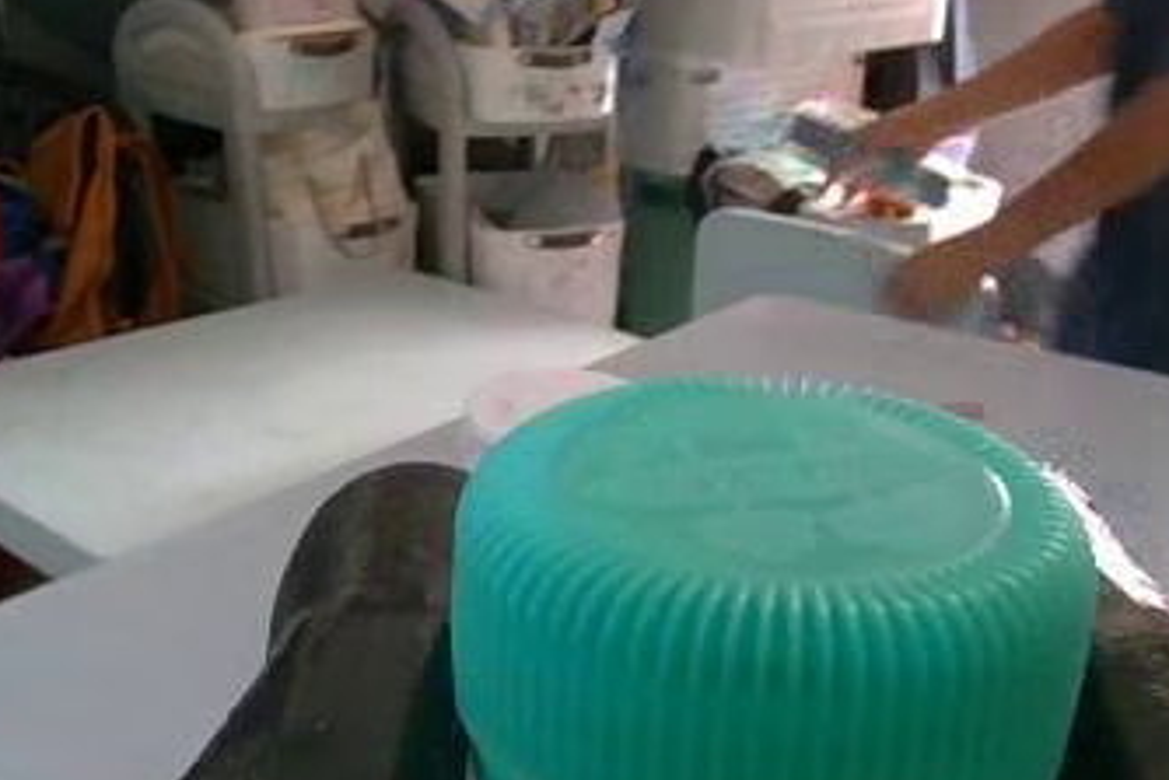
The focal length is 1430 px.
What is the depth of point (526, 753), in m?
0.065
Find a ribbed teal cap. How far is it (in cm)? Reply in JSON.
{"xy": [775, 620], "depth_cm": 5.9}
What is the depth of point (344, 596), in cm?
7.4
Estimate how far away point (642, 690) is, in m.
0.060
